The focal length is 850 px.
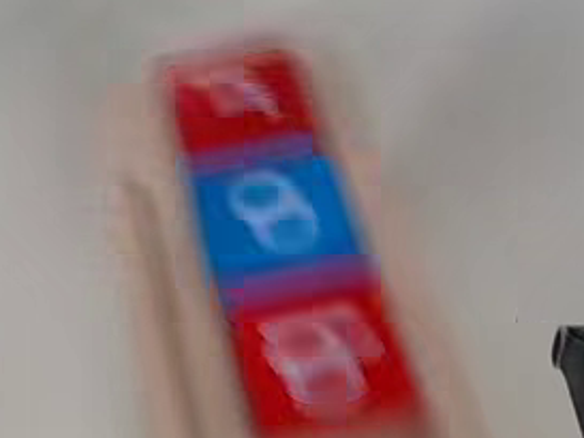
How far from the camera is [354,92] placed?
0.617 feet

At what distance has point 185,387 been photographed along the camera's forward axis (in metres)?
0.151

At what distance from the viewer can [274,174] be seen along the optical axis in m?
0.176

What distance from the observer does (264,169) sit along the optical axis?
0.580 feet

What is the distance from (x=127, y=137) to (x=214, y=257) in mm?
38

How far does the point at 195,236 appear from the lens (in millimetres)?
169

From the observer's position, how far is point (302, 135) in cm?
18.2

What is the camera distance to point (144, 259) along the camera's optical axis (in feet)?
0.545

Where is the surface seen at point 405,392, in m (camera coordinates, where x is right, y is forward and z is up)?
(0.020, 0.150, -0.031)

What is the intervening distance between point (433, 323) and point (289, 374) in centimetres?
2.8

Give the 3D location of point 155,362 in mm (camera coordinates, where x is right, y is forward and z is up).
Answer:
(-25, 154, -27)

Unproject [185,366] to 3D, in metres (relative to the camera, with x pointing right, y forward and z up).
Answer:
(-0.020, 0.153, -0.027)

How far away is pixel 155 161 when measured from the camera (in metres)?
0.180

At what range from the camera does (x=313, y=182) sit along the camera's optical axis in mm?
174

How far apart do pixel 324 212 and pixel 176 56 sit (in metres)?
0.056
